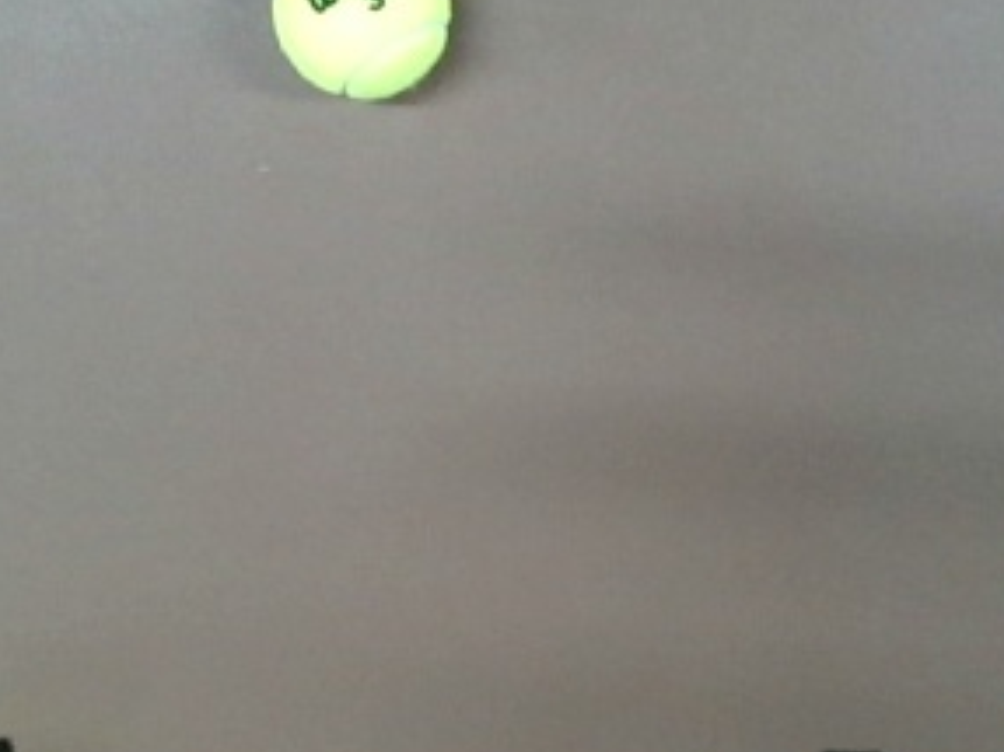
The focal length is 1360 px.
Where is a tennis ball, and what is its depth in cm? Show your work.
Position in the image: (365, 5)
Edge pixels: (274, 10), (449, 10)
Apparent size = 449 − 274 = 175 px
Physical size ≈ 6.6 cm
Depth = focal length × physical size / apparent size = 1360 × 6.6 / 175 = 51.3 cm
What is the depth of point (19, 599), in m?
0.609
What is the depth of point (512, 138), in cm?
57.8
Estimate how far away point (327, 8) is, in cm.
50.7
